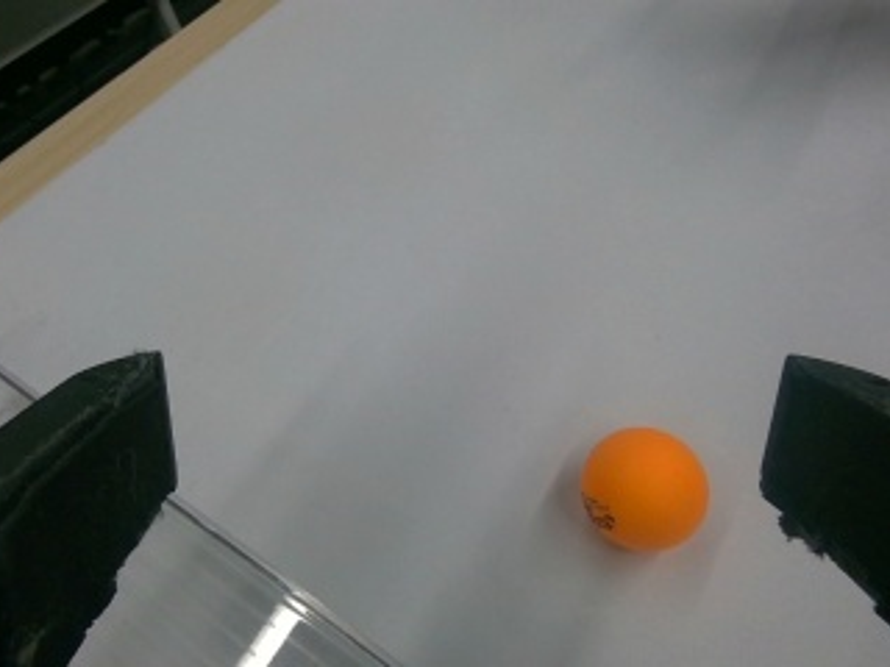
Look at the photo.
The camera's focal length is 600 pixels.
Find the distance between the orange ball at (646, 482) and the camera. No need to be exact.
7 inches
